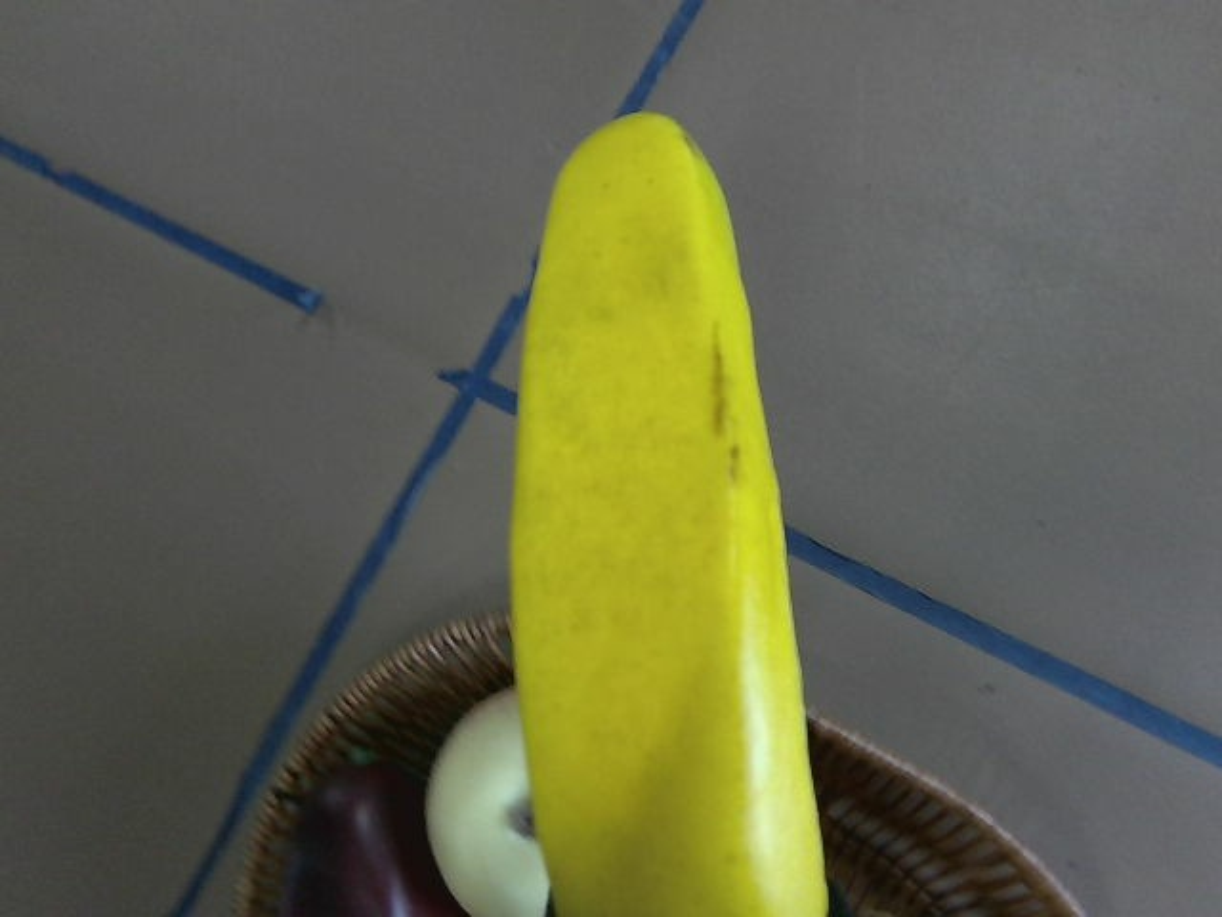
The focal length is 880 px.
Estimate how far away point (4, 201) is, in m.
0.465
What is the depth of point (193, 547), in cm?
40.2
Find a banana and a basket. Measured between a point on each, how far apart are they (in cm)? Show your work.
Banana: at (655, 650), depth ≈ 11.7 cm
Basket: at (909, 851), depth ≈ 30.7 cm
Offset across the image ≈ 14.9 cm
Depth offset = 30.7 − 11.7 = 19.0 cm
Total distance = √(offset across the image² + depth offset²) = √(14.9² + 19.0²) = 24.1 cm
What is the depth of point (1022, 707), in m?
0.332
